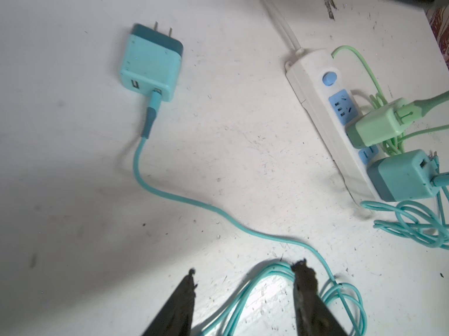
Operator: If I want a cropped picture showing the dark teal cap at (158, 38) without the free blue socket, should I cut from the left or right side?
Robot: Right
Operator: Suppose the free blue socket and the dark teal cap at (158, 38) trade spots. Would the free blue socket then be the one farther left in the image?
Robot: Yes
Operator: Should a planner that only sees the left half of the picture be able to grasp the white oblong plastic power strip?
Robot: No
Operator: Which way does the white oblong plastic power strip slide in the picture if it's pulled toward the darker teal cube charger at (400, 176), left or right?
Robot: Right
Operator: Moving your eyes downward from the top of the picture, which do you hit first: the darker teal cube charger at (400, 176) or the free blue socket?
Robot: The free blue socket
